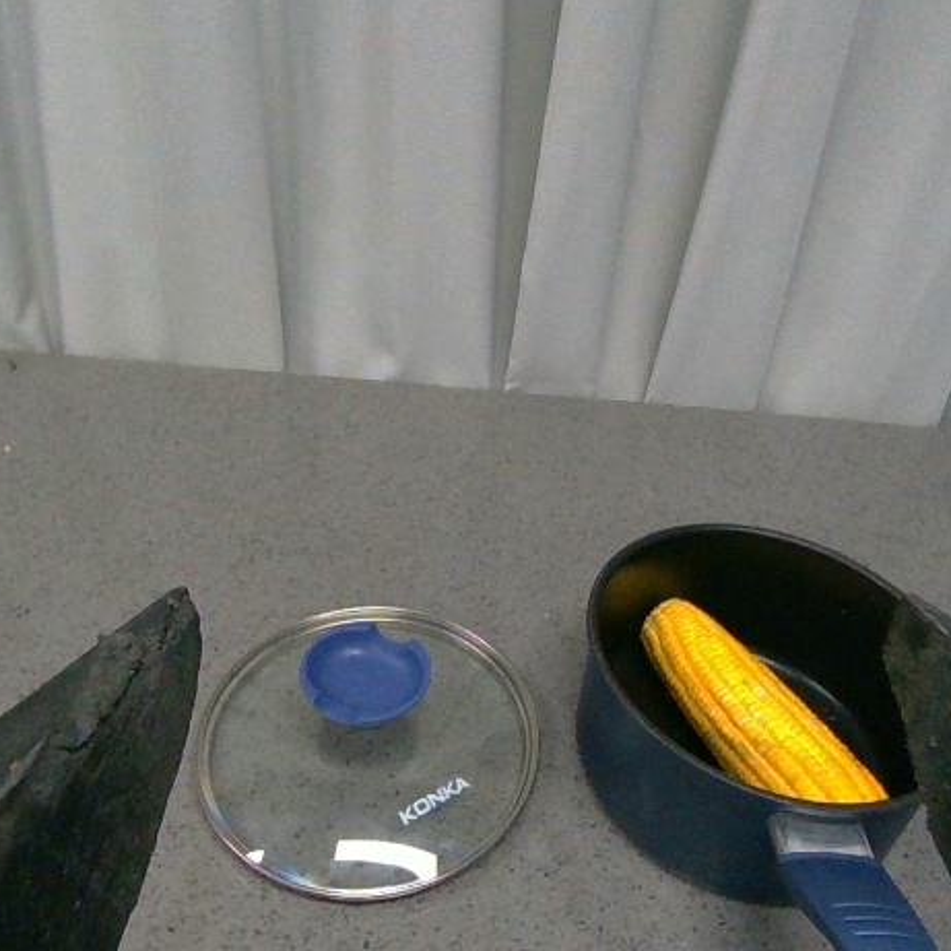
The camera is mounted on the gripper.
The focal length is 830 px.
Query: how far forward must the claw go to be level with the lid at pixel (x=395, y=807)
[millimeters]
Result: ~174 mm.
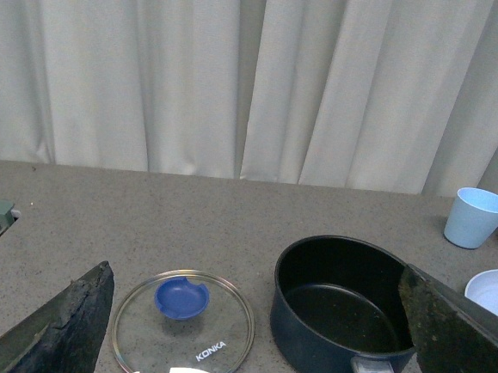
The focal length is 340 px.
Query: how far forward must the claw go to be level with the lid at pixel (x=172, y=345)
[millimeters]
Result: ~180 mm.
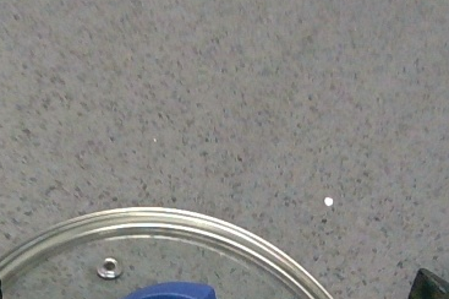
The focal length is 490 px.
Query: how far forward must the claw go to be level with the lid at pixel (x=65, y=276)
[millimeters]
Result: ~70 mm.
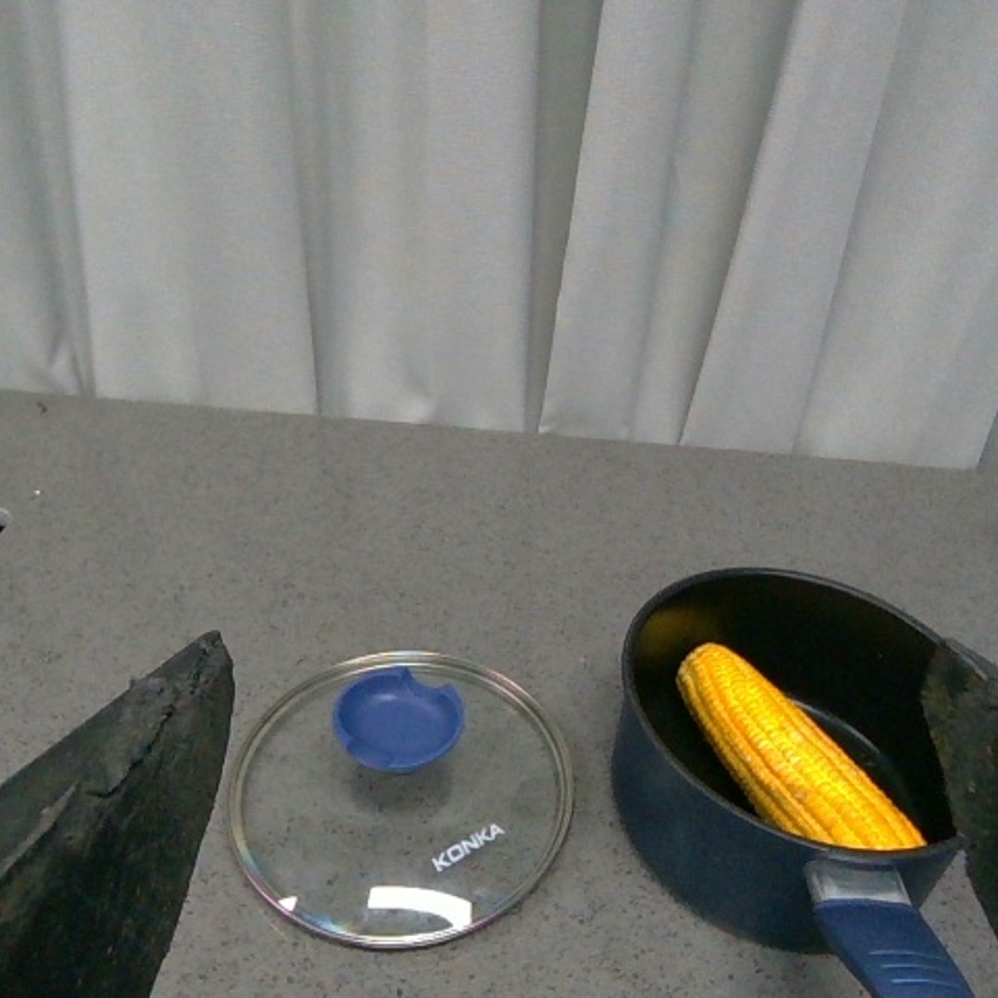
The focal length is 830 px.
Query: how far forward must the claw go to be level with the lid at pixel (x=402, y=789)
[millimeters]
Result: ~208 mm.
